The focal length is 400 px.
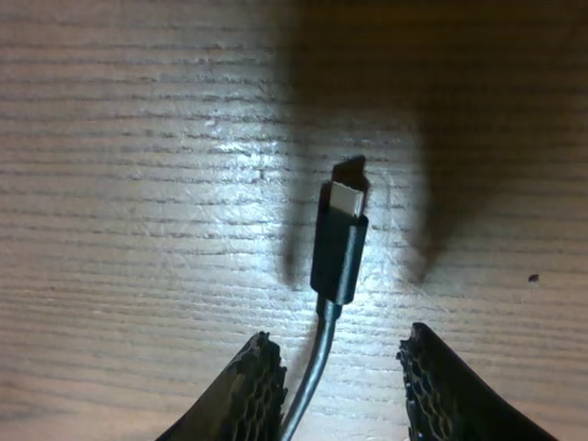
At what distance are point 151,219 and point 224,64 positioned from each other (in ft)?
0.146

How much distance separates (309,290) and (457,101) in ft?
0.199

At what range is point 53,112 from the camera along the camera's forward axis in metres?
0.091

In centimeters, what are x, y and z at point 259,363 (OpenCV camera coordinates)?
(-0.7, 3.1, 8.8)

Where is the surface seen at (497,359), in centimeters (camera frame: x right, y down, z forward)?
(6.1, 4.1, 11.3)

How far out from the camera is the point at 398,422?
0.136 metres

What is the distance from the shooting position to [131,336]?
0.130m

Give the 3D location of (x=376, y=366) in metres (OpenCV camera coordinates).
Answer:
(0.026, 0.045, 0.122)

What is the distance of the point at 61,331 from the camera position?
13.4 cm

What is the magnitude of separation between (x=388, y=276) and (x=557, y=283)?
1.69 inches

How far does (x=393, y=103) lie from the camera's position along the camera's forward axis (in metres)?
0.078

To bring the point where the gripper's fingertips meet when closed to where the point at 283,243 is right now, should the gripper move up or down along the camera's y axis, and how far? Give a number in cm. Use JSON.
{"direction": "up", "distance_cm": 2.9}

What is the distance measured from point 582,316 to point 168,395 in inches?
5.33

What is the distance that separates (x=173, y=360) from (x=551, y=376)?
0.391 ft

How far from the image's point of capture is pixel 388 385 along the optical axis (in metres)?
0.126

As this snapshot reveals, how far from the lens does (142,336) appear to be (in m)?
0.129

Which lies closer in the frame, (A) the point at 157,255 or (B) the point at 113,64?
(B) the point at 113,64

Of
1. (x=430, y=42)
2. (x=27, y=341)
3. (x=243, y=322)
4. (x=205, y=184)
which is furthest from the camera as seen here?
(x=27, y=341)

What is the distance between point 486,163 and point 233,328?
0.276ft

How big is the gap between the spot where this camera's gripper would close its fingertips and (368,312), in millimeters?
22

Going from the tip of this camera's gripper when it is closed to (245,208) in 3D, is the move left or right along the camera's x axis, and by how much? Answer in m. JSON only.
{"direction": "left", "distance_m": 0.020}

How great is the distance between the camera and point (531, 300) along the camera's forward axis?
0.099 metres

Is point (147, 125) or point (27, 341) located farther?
point (27, 341)

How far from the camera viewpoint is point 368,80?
3.00 inches

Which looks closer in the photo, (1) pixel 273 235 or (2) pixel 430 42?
(2) pixel 430 42

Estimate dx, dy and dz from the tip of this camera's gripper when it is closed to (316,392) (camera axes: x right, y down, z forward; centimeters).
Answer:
(0.0, 2.3, 3.8)

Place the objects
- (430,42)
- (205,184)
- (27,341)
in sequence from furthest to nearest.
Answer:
(27,341) → (205,184) → (430,42)
